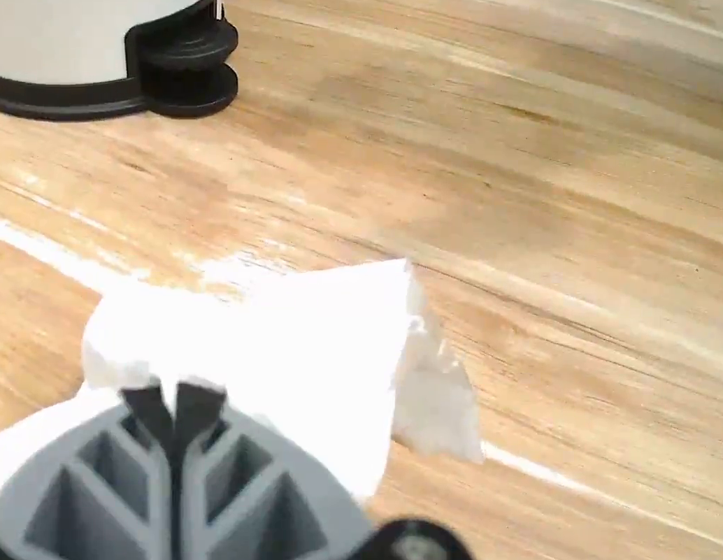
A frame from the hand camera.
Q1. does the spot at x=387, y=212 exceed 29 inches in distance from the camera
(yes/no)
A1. No.

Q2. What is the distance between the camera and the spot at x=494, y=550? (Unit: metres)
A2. Roughly 0.231 metres.

